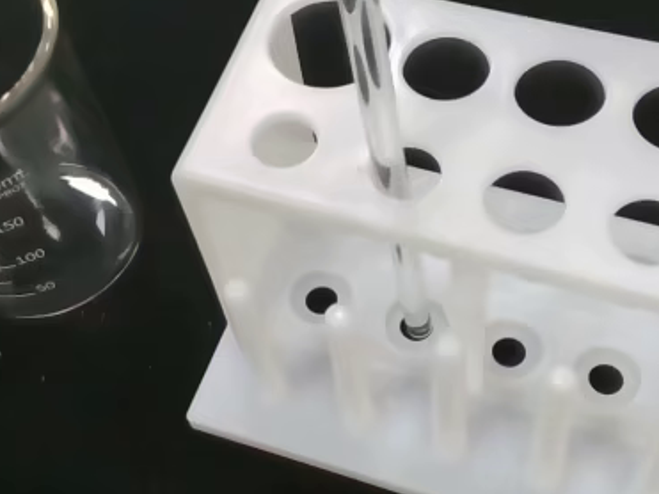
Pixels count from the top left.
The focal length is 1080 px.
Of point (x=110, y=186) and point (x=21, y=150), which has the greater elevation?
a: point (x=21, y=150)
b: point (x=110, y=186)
a
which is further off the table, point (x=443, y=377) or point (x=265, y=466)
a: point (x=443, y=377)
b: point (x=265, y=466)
a
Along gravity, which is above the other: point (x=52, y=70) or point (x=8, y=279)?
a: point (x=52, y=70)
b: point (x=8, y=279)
a
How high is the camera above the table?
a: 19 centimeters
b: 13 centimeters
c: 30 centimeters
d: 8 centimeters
c
